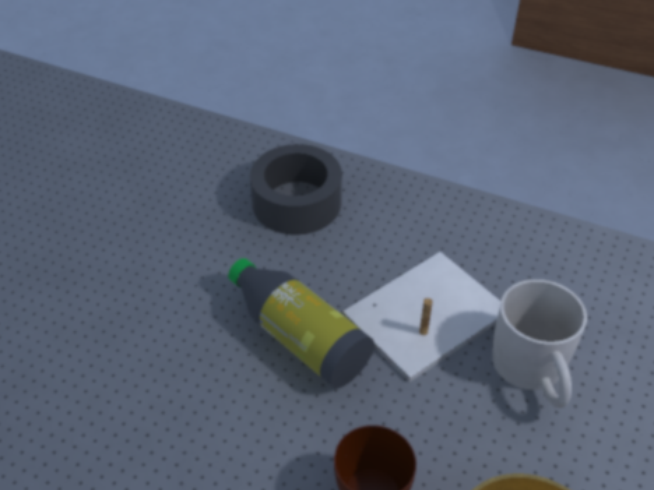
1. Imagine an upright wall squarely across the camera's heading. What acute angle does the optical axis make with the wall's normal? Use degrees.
47 deg
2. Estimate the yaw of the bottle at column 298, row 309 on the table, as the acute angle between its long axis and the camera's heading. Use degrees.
45 deg
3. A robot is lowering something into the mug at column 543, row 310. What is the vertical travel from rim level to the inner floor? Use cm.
8 cm
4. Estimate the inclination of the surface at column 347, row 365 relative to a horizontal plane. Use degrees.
90 deg
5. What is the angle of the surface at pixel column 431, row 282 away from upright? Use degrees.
90 deg
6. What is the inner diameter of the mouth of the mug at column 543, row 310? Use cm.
7 cm
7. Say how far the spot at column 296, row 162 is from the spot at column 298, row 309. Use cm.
26 cm
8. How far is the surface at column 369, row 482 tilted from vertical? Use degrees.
90 deg
